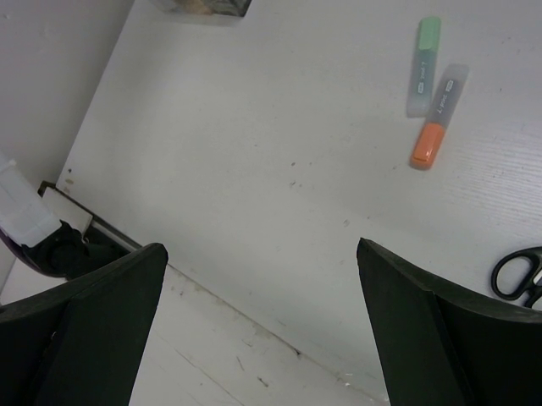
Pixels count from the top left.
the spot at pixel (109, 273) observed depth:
10.3cm
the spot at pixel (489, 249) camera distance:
32.0cm
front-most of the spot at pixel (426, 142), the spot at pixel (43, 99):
The spot at pixel (426, 142)
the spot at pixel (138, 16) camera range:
69.3cm
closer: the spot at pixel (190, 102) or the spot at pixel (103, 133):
The spot at pixel (190, 102)
